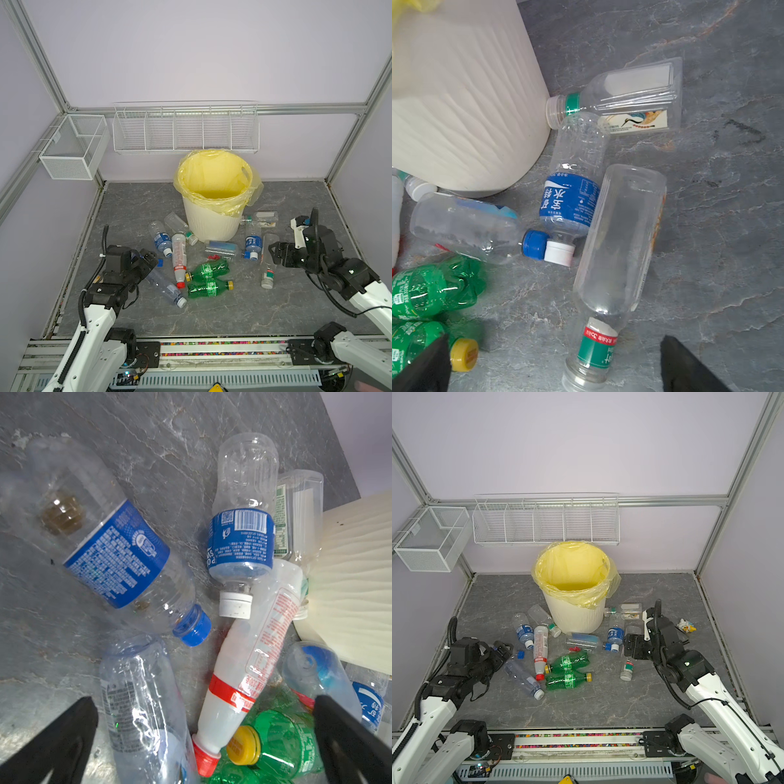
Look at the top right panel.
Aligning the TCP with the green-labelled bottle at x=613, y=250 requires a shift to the right.
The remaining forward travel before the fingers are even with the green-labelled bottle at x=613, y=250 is 0.123 m.
